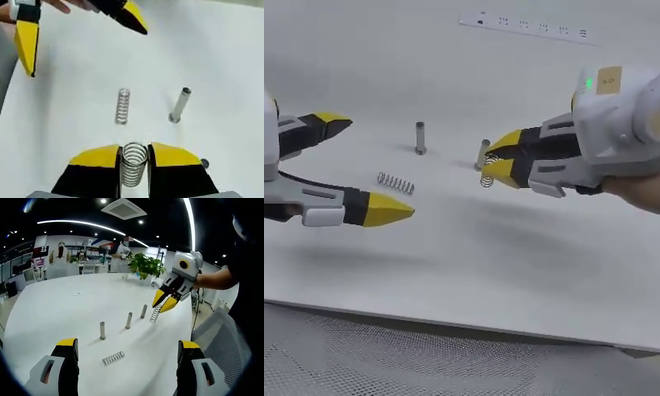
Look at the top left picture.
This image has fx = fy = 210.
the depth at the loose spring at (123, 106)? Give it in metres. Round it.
0.28 m.
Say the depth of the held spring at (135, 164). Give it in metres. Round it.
0.12 m.
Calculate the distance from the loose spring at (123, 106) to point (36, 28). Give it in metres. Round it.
0.15 m.
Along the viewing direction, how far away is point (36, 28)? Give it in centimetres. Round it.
17 cm.
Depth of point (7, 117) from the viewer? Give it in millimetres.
243 mm.
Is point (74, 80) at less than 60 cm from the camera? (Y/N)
Y.
